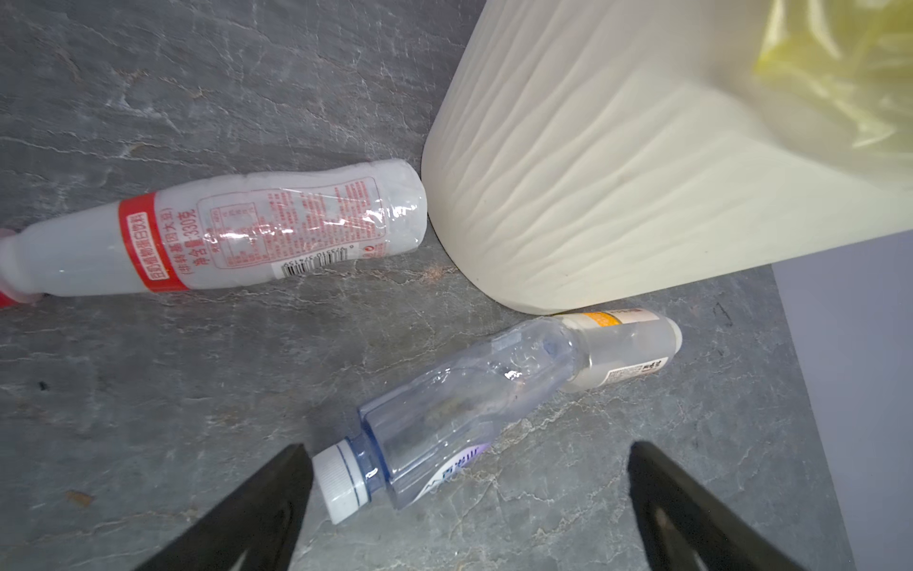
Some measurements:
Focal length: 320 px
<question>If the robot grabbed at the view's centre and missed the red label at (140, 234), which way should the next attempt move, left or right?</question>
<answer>left</answer>
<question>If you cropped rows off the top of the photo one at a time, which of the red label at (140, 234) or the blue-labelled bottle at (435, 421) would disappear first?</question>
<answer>the red label</answer>
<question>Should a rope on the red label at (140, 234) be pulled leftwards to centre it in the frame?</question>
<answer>no</answer>
